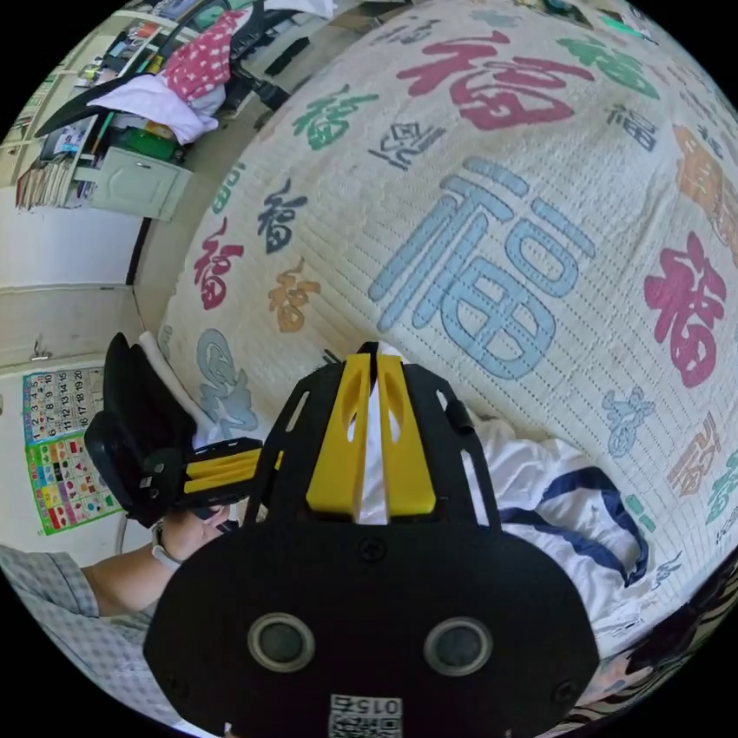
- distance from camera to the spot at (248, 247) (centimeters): 23.2
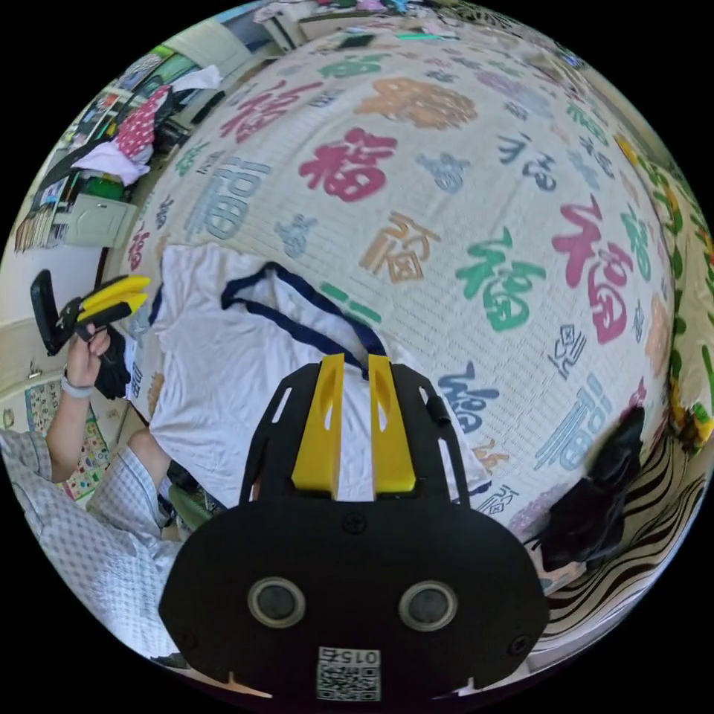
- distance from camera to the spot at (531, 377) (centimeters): 18.3
